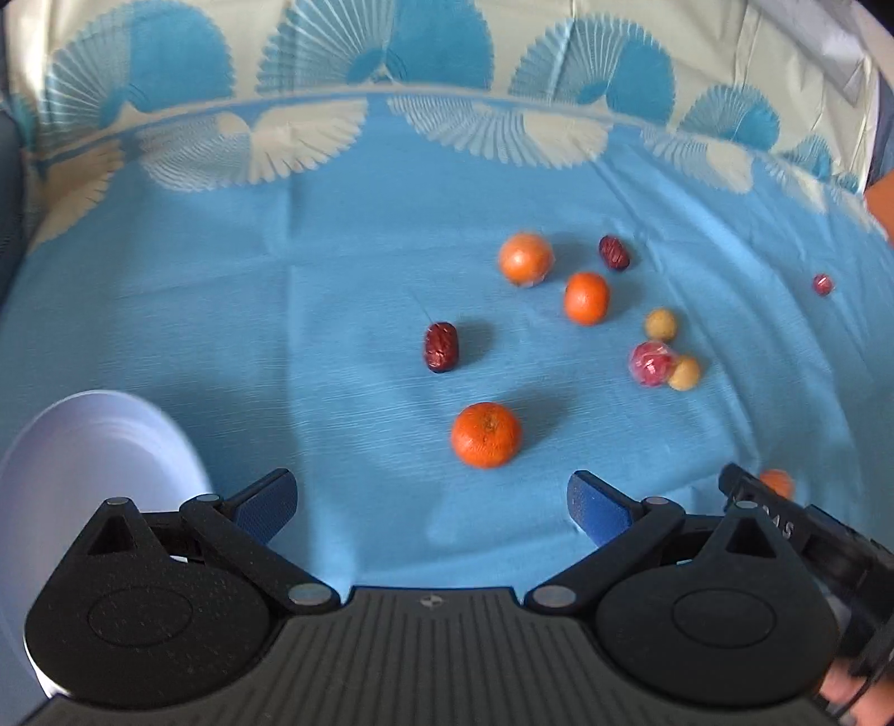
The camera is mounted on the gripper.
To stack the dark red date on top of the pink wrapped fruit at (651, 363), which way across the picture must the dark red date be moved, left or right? Right.
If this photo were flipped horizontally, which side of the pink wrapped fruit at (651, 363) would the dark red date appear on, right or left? Right.
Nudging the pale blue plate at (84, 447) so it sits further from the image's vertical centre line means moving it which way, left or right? Left.
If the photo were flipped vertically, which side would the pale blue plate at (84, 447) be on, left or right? Left.
